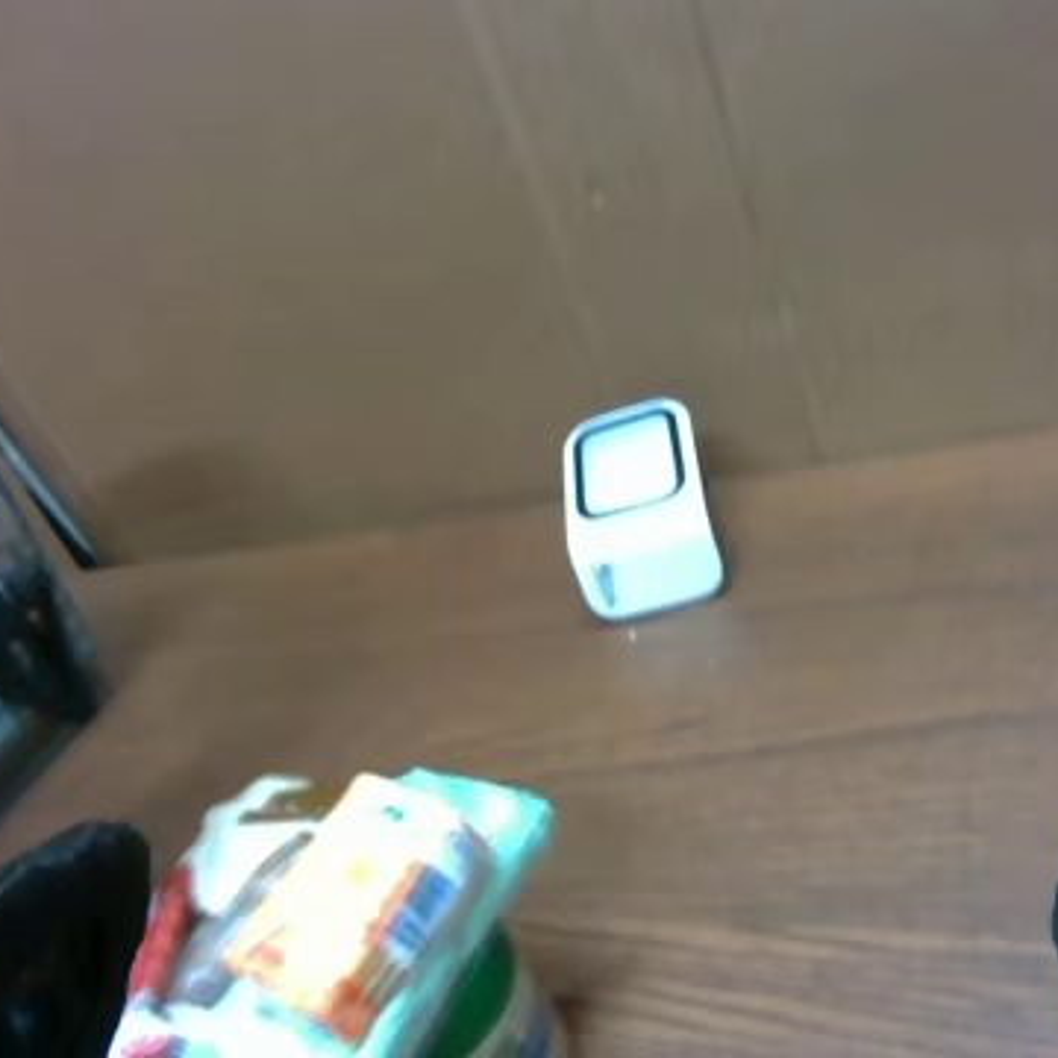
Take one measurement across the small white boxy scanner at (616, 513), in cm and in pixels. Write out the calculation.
Physical size ≈ 8.9 cm
Endpoints: (566, 525), (703, 495)
Size in pixels = √((703 - 566)² + (525 - 495)²) = 140 px
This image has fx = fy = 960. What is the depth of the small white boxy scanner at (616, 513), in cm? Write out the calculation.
Distance = focal length · physical size / size in pixels = 960 · 8.9 / 140 = 61.0 cm
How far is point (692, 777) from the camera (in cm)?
47.9
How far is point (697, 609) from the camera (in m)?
0.598
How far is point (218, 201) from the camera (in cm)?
73.8
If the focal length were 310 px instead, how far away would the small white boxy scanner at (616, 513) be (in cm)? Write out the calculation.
Distance = focal length · physical size / size in pixels = 310 · 8.9 / 140 = 19.7 cm
